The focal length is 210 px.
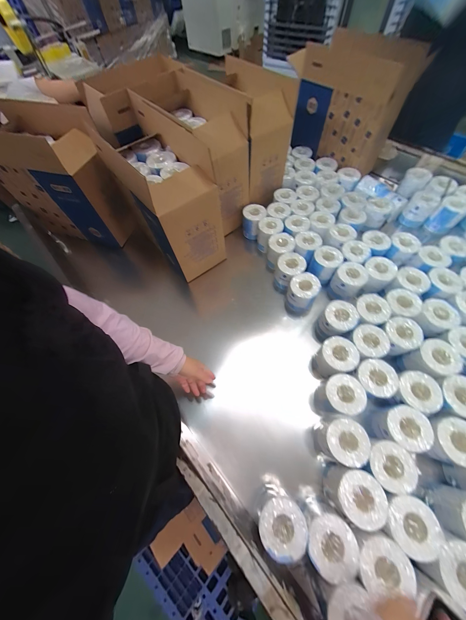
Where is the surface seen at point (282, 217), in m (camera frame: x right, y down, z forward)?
(0.208, -0.388, 0.877)

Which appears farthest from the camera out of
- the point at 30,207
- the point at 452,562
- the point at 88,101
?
the point at 30,207

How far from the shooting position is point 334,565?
1.340 ft

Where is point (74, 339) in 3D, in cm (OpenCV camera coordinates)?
(-17.1, 3.2, 22.6)

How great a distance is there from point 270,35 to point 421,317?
78.26 inches

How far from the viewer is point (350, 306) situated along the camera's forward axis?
0.661 m

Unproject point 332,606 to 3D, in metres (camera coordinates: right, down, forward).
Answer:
(0.180, 0.537, 0.379)

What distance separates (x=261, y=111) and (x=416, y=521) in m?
1.199

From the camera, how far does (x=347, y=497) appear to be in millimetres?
451

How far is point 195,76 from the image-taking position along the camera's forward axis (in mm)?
700

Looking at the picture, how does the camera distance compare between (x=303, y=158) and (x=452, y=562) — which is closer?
(x=452, y=562)

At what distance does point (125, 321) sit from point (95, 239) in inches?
29.49

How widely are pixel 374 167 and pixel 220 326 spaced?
122.7cm

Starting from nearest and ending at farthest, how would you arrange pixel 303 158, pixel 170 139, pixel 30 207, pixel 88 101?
pixel 170 139
pixel 88 101
pixel 30 207
pixel 303 158

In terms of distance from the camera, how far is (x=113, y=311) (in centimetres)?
40.8

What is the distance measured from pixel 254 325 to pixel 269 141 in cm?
74.0

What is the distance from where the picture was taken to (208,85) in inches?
26.53

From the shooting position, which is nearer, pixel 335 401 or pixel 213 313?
pixel 335 401

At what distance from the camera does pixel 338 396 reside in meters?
0.547

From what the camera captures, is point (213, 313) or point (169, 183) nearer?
point (169, 183)

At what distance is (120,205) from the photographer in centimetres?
86.1

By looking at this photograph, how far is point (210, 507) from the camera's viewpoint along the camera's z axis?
1.356 ft

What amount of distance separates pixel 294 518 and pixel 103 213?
1168 millimetres
